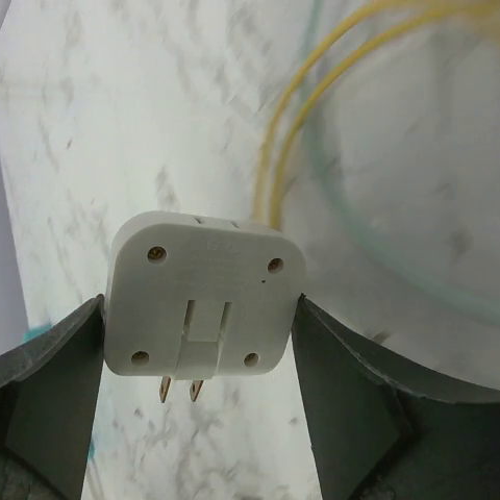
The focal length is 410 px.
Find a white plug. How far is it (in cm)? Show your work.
Location: (205, 294)
Endpoints: (105, 299), (291, 322)
Size in the image = √((291 - 105)² + (322 - 299)²) = 187 px
True size ≈ 6.2 cm
Depth = focal length · true size / size in the image = 410 · 6.2 / 187 = 13.6 cm
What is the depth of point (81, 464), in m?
0.11
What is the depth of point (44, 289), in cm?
48.9
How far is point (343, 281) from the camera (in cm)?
14.8
